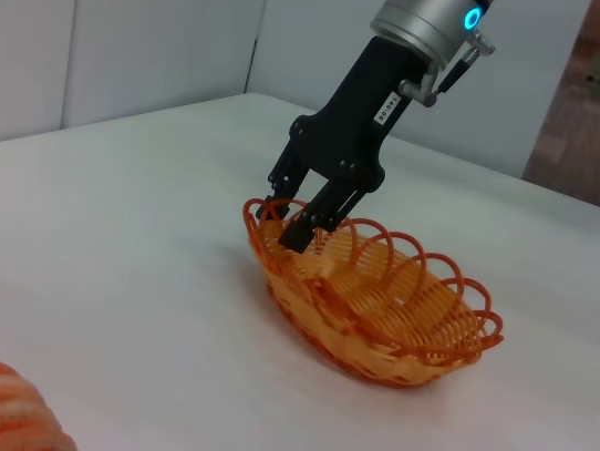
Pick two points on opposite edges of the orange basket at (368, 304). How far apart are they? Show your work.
Actual size ≈ 15.0 cm
Opposite edges: (248, 230), (478, 360)
Apparent size = √((478 − 248)² + (360 − 230)²) = 264 px
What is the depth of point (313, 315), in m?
0.38
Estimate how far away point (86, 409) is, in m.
0.31
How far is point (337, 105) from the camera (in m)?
0.39
